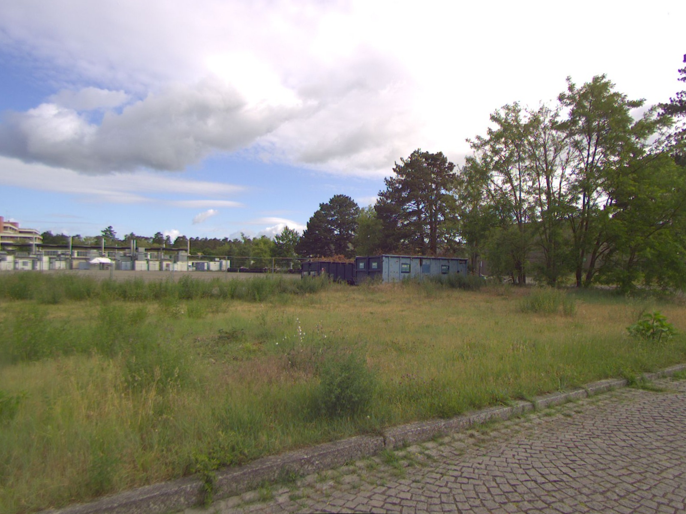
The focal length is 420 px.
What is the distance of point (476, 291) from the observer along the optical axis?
1873 centimetres

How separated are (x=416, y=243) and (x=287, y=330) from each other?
58.0 metres

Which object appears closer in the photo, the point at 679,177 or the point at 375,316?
the point at 375,316

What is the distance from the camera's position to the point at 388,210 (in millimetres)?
59595

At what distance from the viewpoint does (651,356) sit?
6626 millimetres

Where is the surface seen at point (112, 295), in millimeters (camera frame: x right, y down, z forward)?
(-7469, 1211, 13793)

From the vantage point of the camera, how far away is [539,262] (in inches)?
788

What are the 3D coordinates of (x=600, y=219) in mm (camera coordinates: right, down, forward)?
(10473, -1480, 17041)

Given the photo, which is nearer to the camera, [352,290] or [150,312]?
[150,312]

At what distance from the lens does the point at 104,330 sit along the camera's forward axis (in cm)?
726

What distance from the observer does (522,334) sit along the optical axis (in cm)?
800

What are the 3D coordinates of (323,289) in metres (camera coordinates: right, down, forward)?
(-0.81, 1.33, 17.92)

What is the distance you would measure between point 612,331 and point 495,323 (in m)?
2.76

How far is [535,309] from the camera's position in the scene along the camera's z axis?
1269cm

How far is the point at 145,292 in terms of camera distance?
14297 mm

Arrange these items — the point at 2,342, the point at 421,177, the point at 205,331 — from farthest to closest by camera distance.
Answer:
the point at 421,177 → the point at 205,331 → the point at 2,342

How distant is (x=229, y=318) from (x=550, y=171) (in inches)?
766

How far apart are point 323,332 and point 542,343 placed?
421cm

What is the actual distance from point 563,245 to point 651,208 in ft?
23.5

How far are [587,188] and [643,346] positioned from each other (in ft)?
38.4

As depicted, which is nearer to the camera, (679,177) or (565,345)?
(565,345)

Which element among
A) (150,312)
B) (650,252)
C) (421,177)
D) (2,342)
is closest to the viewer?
(2,342)

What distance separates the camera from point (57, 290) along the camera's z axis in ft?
44.6
